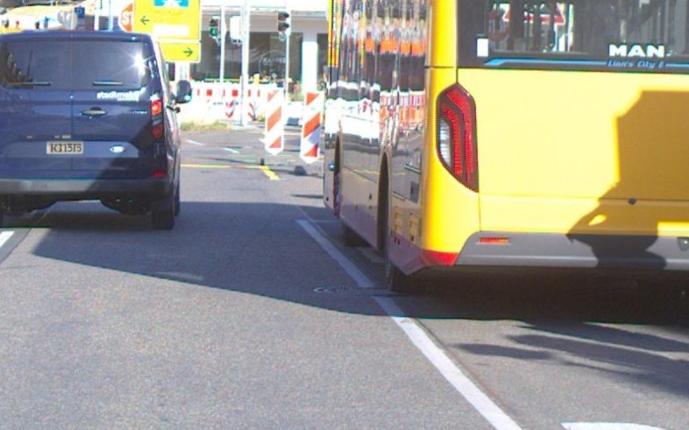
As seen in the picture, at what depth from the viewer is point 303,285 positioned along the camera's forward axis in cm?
2223

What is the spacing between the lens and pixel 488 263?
730 inches

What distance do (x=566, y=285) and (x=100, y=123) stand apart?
9.66 metres

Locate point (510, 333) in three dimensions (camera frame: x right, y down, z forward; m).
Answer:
(1.02, 0.72, 18.64)

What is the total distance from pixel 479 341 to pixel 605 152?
140 cm

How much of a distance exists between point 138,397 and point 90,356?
1884 millimetres

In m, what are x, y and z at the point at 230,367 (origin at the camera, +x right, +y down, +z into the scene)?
(-0.62, 0.82, 16.32)

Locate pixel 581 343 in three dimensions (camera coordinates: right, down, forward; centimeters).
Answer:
(142, 77, 1812)

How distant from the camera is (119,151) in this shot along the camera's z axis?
1134 inches

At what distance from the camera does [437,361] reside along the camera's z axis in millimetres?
16647

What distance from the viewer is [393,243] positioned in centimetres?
2301

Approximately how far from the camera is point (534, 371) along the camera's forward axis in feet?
54.0

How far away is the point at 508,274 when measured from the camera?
18.9m

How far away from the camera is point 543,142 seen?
18432 mm

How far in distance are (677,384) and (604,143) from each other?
9.67ft

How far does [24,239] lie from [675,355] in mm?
11240

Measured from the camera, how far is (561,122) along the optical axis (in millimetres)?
18445

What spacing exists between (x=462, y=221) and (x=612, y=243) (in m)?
0.94
